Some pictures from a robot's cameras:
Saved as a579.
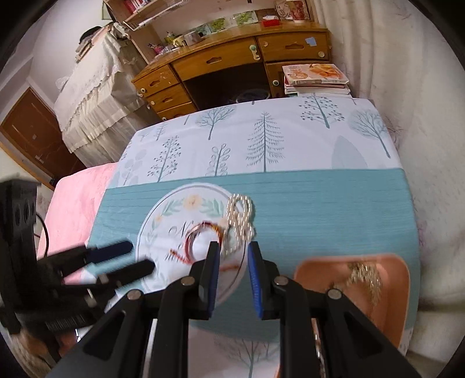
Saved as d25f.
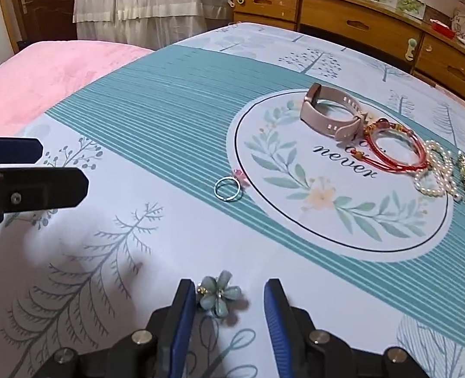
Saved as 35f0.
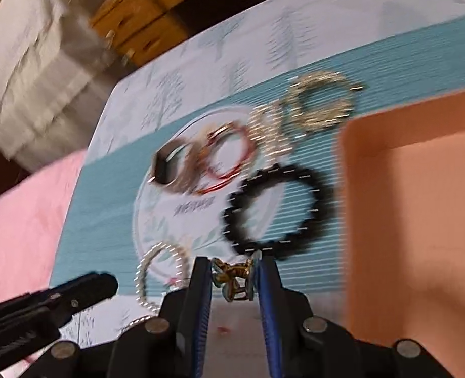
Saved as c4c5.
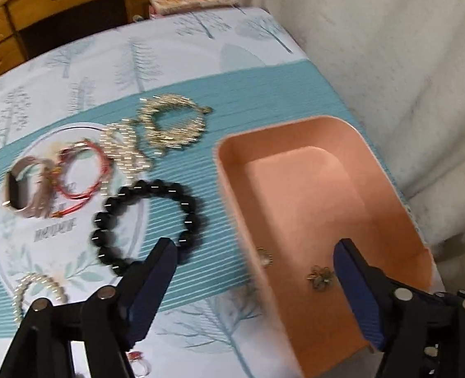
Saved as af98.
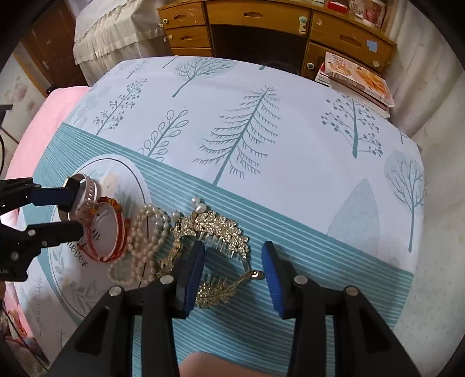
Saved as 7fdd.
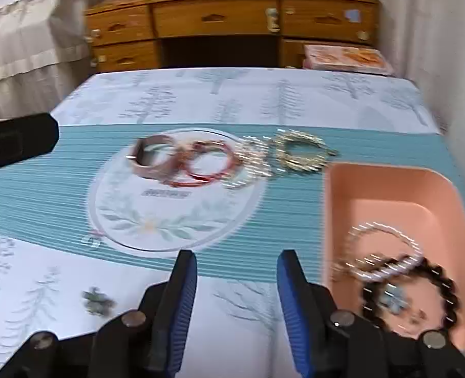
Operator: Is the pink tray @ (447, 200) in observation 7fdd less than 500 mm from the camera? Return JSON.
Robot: {"answer": true}
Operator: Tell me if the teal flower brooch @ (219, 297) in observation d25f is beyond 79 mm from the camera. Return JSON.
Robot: {"answer": true}
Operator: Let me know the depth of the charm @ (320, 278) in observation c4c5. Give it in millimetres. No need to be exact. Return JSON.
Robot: {"answer_mm": 183}
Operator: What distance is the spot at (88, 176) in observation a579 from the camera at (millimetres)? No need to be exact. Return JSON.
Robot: {"answer_mm": 789}
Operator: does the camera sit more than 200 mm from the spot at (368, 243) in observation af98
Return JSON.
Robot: {"answer": false}
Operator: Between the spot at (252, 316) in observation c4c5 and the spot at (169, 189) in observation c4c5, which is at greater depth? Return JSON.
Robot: {"answer": "spot at (169, 189) in observation c4c5"}
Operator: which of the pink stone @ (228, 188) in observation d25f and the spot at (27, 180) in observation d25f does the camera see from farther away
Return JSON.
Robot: {"answer": "pink stone @ (228, 188) in observation d25f"}
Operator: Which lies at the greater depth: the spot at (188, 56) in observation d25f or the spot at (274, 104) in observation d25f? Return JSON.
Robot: {"answer": "spot at (188, 56) in observation d25f"}
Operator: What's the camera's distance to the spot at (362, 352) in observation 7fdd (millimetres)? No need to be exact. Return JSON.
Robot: {"answer_mm": 65}
